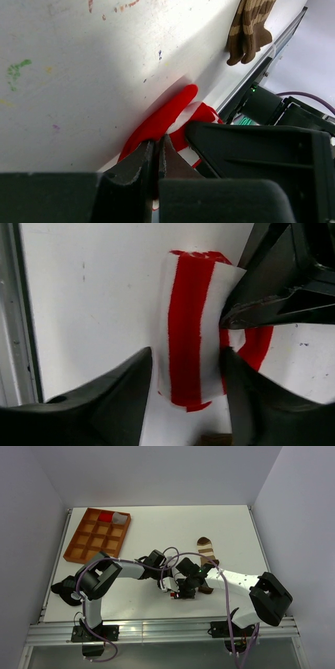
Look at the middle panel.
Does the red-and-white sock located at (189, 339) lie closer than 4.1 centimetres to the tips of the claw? Yep
